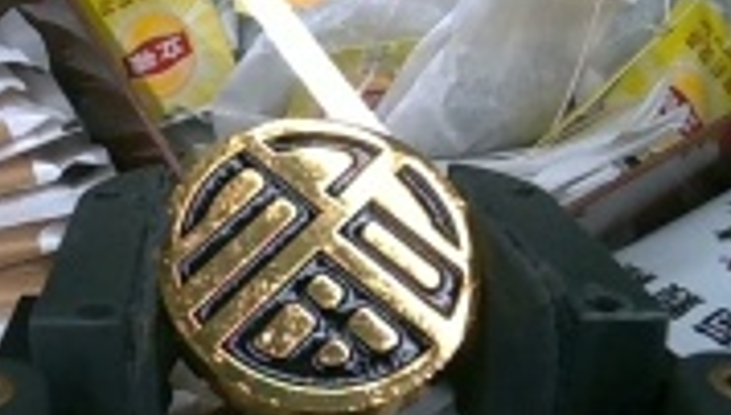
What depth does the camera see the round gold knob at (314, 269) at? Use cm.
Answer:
Around 9 cm.
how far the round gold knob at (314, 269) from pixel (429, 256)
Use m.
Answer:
About 0.01 m apart.
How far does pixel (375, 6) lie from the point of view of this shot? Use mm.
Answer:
142 mm or so.
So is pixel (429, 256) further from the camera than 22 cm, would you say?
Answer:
No
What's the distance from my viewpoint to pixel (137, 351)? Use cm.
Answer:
The depth is 7 cm.
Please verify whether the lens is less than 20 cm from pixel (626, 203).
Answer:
Yes
